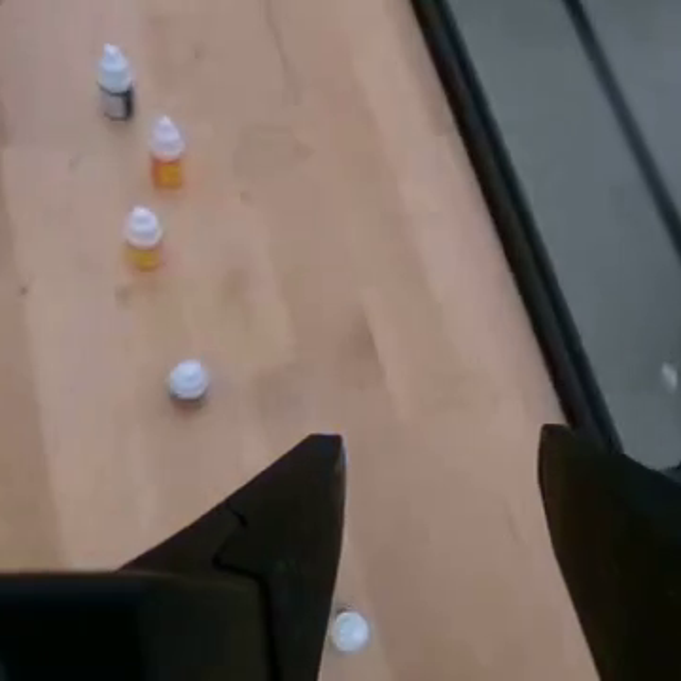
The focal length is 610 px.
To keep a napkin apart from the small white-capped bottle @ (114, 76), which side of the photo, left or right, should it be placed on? Right.
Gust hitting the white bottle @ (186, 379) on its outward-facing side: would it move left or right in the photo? Right.
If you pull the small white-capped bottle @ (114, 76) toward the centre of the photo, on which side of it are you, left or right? Right.
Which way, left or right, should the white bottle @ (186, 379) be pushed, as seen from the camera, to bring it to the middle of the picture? Right.
